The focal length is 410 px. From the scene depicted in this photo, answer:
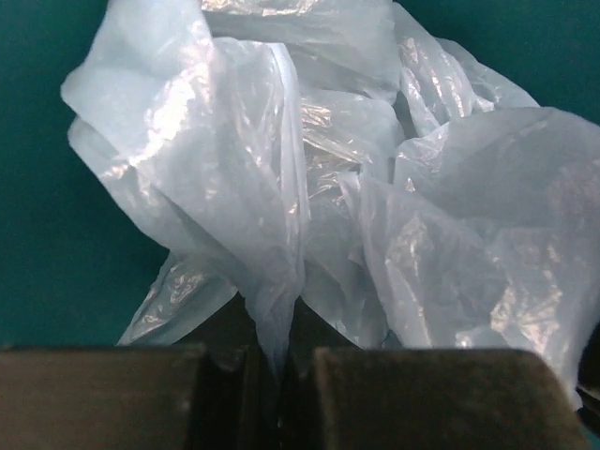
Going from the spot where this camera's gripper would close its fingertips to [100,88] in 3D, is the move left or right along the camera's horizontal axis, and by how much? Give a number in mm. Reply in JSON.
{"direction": "left", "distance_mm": 41}

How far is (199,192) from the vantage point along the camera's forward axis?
104 millimetres

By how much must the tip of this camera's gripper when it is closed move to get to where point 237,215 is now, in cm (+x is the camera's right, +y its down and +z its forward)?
(-0.5, -2.2, -4.3)

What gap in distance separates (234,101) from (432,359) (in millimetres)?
90

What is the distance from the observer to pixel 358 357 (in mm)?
34

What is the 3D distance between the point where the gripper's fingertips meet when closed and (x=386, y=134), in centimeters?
6.5

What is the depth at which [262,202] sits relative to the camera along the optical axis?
108mm

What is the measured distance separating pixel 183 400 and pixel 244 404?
0.025 meters

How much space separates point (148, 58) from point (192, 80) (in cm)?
1.5

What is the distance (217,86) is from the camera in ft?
0.344

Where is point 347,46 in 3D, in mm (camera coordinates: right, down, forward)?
(15, -58, 134)

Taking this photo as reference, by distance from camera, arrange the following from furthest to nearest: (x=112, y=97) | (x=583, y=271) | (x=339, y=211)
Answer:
(x=339, y=211), (x=112, y=97), (x=583, y=271)

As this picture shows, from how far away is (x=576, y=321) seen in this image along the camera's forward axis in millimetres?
78

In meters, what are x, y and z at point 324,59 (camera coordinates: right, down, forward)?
(0.008, -0.055, 0.135)

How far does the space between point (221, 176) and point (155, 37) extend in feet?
0.137

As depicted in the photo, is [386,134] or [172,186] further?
[386,134]

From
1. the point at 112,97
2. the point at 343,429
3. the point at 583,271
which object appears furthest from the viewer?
the point at 112,97

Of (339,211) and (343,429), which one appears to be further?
(339,211)

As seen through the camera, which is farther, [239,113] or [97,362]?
[239,113]

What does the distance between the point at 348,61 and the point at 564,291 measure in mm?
94

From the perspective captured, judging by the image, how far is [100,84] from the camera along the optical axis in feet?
0.339

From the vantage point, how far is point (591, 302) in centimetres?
7.7

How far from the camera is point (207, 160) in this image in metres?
0.104

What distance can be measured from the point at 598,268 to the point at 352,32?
0.318 feet

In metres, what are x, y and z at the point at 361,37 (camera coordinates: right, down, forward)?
(0.020, -0.061, 0.133)

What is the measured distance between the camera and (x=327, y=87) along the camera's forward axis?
0.141m
